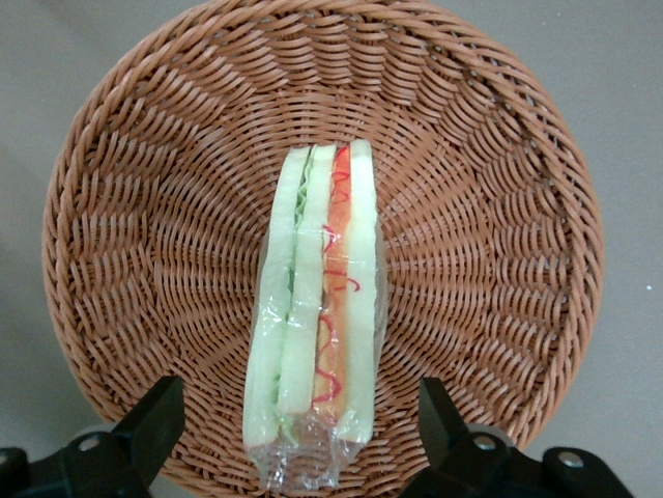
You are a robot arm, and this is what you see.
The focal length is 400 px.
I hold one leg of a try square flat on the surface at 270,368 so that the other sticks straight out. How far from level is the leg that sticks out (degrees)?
Approximately 48°.
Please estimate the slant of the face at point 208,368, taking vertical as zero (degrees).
Approximately 87°.
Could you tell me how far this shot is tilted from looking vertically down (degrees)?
Approximately 11°.
